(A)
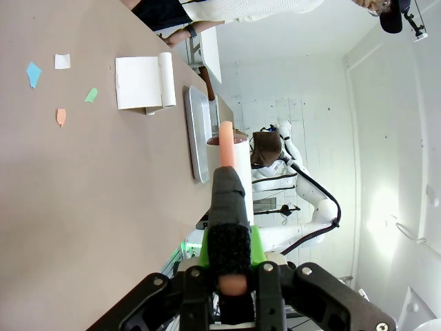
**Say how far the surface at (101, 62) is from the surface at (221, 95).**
4.07 m or so.

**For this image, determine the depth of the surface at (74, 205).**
Roughly 0.30 m from the viewpoint.

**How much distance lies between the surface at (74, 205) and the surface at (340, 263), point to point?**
Somewhere around 4.56 m.

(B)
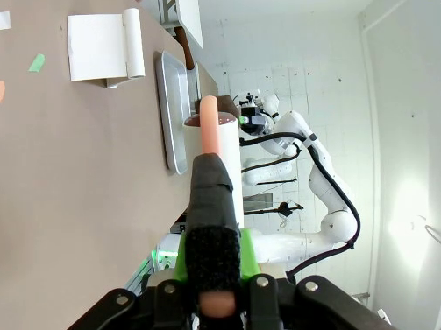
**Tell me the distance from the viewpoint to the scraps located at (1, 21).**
Close to 0.26 m.

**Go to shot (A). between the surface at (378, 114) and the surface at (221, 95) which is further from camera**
It would be the surface at (221, 95).

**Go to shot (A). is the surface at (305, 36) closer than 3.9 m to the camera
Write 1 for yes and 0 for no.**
1

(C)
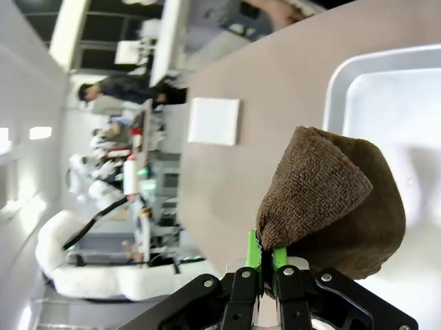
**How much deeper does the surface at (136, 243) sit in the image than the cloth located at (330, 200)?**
Approximately 2.64 m.

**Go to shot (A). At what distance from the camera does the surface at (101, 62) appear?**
The depth is 0.36 m.

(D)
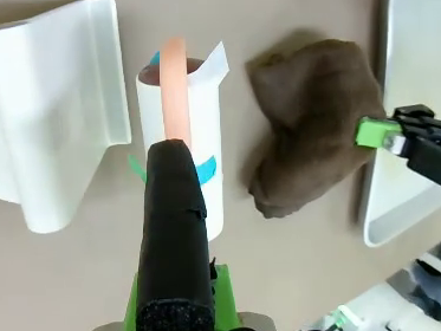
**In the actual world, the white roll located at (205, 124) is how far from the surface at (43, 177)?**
Somewhere around 0.09 m.

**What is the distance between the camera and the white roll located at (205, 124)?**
Roughly 0.22 m.

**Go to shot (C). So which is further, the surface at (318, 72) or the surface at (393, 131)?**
The surface at (318, 72), I'd say.

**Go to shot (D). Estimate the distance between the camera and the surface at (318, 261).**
The surface at (318, 261) sits about 0.55 m away.

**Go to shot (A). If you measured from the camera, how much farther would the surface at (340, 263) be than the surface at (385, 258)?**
1.30 m, approximately.

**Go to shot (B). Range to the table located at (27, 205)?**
Estimated at 0.31 m.

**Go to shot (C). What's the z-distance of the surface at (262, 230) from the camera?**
Depth: 0.13 m.

